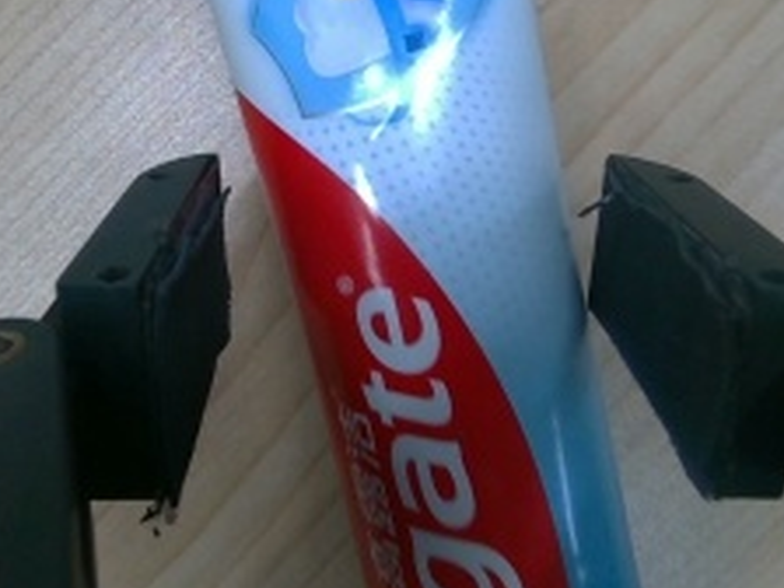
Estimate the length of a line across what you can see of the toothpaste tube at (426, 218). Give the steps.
Physical size ≈ 3.7 cm
Opposite edges: (282, 243), (561, 195)
Size in the image = √((561 - 282)² + (243 - 195)²) = 283 px
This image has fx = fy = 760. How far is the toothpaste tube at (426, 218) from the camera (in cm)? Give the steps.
Depth = focal length × physical size / size in the image = 760 × 3.7 / 283 = 9.9 cm
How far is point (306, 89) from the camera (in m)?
0.095
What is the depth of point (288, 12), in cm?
9.5
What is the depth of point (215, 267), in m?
0.096
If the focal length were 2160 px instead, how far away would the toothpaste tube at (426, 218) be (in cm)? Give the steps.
Depth = focal length × physical size / size in the image = 2160 × 3.7 / 283 = 28.2 cm
